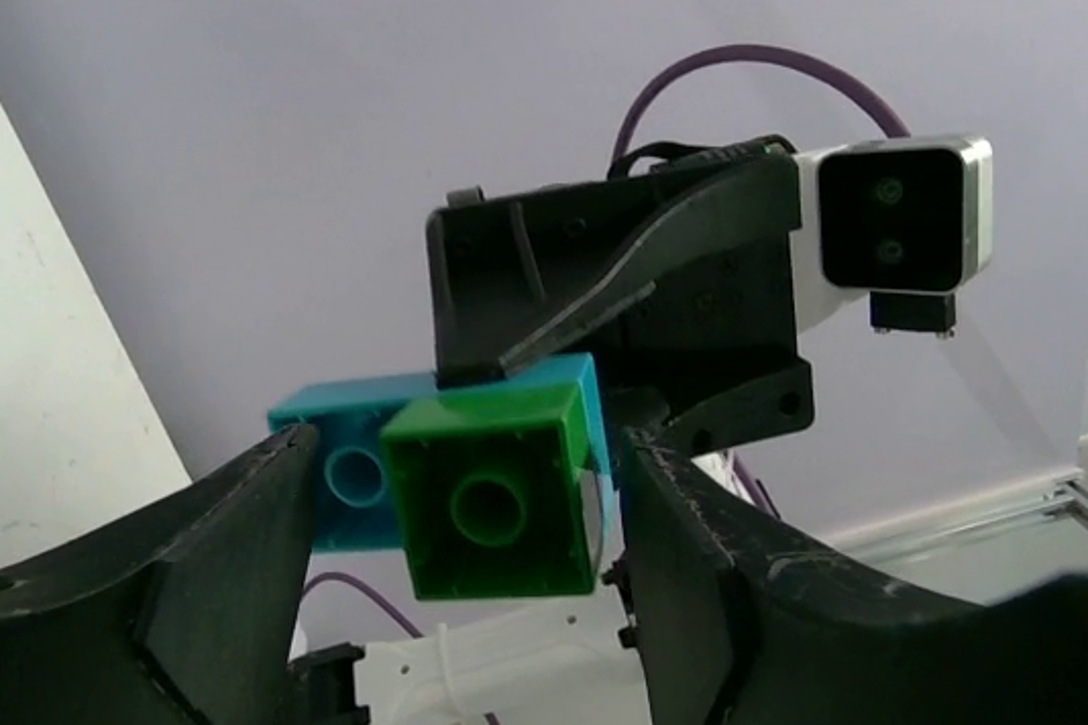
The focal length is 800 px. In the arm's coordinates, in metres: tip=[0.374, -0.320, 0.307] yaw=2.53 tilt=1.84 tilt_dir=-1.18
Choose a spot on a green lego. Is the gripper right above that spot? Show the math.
Green lego: pixel (492, 504)
Where the gripper would land: (467, 441)
Offset right in the picture ≈ 0.012 m
Offset up in the picture ≈ -0.015 m
Picture right, in the arm's axes = (cos(yaw), sin(yaw)) = (cos(2.53), sin(2.53)) = (-0.819, 0.574)
Picture up, in the arm's axes = (-sin(yaw), cos(yaw)) = (-0.574, -0.819)
Move = offset right · picture right + offset up · picture up = 0.012 · (-0.819, 0.574) + (-0.015) · (-0.574, -0.819) = (-0.001, 0.019) m
New position = tip + move = (0.374, -0.320) + (-0.001, 0.019) = (0.373, -0.301) m
Distance to move = √((-0.001)² + 0.019²) = 0.019 m
Lined up (within 0.02 m)? 0.019 < 0.02, so yes
